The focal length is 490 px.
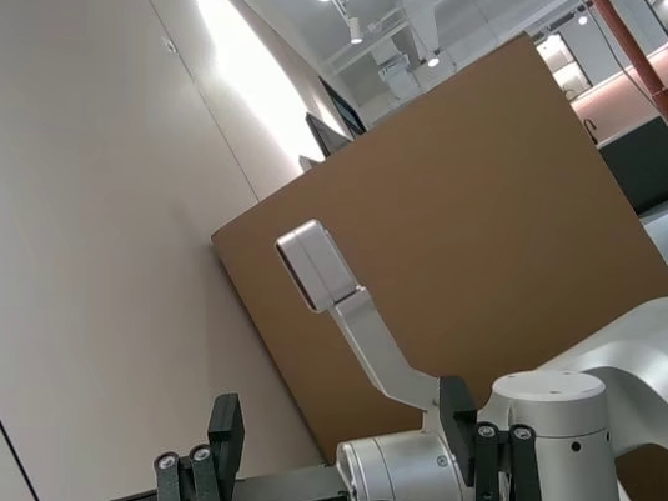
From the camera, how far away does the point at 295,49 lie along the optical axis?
12.930ft

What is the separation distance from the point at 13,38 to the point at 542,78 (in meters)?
0.887

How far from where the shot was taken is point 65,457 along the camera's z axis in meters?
0.538

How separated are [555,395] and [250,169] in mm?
1353

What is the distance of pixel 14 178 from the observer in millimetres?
663

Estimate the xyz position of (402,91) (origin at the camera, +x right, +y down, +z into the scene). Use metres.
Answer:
(0.743, -1.720, 5.309)

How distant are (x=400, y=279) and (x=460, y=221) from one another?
0.482 feet

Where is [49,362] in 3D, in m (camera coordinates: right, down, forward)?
(-0.339, 0.134, 0.576)

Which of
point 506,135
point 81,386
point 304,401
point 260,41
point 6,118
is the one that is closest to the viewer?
point 81,386

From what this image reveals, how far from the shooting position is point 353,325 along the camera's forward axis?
0.240 metres

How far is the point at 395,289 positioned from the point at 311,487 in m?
0.662

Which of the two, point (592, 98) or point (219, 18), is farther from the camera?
point (592, 98)

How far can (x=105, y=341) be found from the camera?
667 millimetres

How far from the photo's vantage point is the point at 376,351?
243 mm

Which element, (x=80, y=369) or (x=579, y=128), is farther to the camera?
(x=579, y=128)

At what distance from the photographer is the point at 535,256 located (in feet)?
2.676

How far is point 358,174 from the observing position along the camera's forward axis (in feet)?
2.979

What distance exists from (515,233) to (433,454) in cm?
64.1

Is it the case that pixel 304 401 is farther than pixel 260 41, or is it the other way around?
pixel 260 41

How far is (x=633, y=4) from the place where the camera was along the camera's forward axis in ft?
17.338

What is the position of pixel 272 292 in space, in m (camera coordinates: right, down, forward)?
(-0.122, 0.084, 0.984)

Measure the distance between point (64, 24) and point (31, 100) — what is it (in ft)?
1.006

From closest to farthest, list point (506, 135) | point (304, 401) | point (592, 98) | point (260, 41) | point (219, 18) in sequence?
point (506, 135) → point (304, 401) → point (219, 18) → point (260, 41) → point (592, 98)
